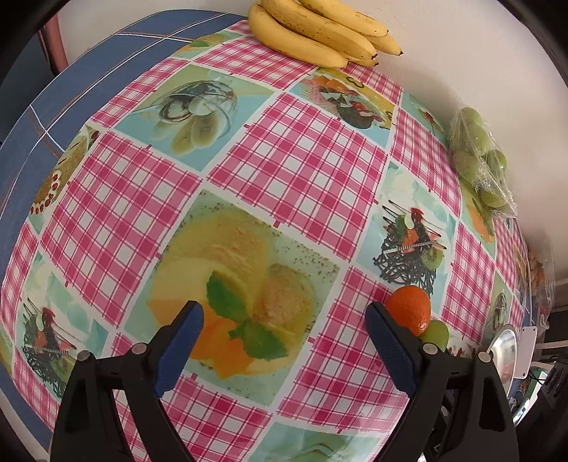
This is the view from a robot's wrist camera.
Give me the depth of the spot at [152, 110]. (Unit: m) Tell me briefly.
The spot at [152, 110] appears at a camera distance of 0.148 metres.
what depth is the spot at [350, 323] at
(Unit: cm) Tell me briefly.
The spot at [350, 323] has a depth from the camera of 14.6 centimetres.
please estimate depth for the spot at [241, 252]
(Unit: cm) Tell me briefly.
The spot at [241, 252] has a depth from the camera of 14.0 centimetres.
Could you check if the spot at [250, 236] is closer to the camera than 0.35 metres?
yes
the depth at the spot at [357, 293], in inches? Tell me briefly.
In camera coordinates, the spot at [357, 293] has a depth of 6.0 inches.
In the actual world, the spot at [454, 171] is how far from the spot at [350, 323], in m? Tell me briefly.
distance from the spot at [454, 171] to the spot at [350, 323] is roughly 0.265 metres
